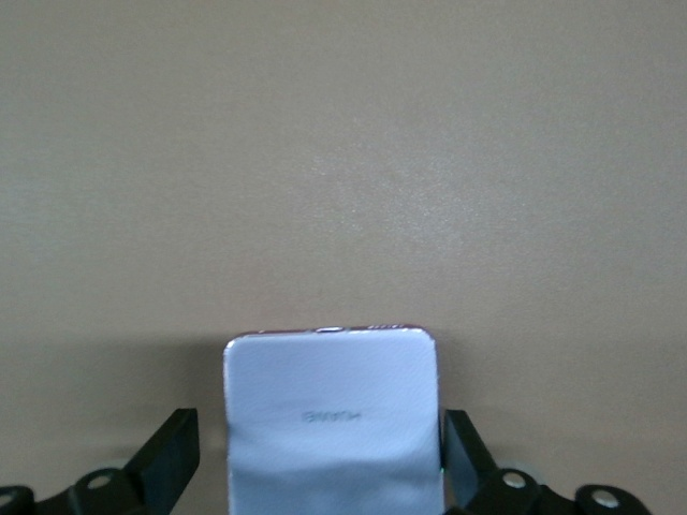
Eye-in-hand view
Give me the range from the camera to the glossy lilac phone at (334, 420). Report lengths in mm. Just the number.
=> 140
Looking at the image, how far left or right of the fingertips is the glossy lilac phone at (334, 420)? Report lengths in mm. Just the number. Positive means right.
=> 6
